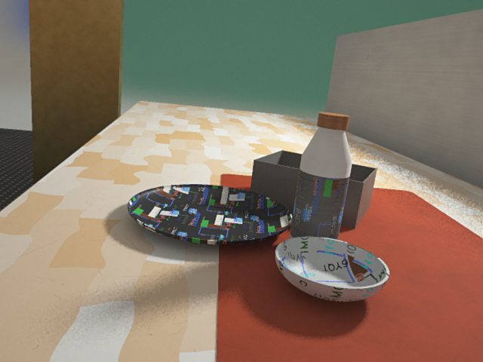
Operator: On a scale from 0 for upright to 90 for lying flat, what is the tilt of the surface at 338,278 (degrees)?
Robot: approximately 90 deg
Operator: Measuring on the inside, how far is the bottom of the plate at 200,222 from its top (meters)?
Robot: approximately 0.014 metres
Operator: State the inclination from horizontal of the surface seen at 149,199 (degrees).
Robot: approximately 22 deg
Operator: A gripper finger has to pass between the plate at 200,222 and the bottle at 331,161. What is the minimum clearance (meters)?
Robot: approximately 0.005 metres
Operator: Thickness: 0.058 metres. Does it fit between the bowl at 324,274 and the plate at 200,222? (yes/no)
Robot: no
